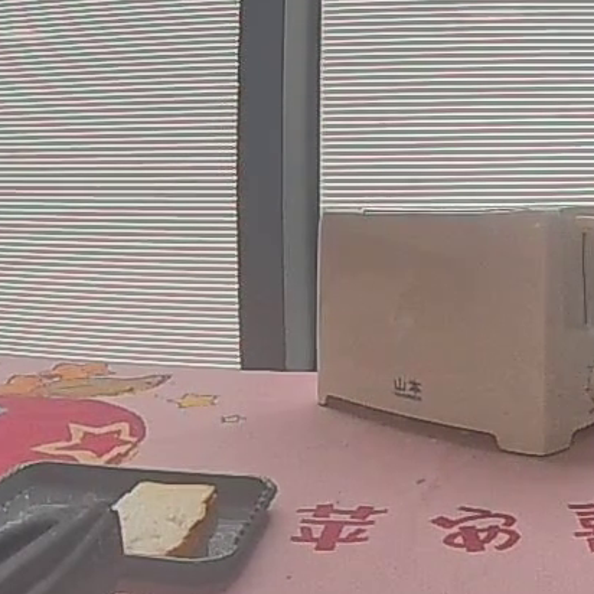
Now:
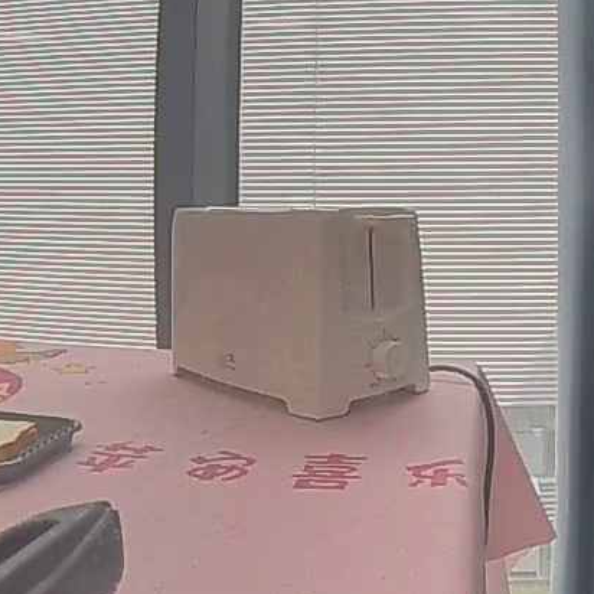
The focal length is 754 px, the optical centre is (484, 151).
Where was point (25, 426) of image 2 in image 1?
[204, 492]
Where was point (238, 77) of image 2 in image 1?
[315, 78]
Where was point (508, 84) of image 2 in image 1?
out of view
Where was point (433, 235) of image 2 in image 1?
hidden
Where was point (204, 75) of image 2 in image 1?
[289, 67]
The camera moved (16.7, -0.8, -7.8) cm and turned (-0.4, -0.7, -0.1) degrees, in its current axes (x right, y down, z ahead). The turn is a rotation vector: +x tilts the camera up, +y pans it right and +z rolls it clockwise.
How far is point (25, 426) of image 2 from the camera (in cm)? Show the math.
Match in image 1: (204, 492)
Lens distortion: too large to triangulate
Depth by eye ≈ 44.7 cm
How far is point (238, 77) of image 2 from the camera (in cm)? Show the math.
Match in image 1: (315, 78)
Lens distortion: too large to triangulate
Depth by eye ≈ 113.8 cm
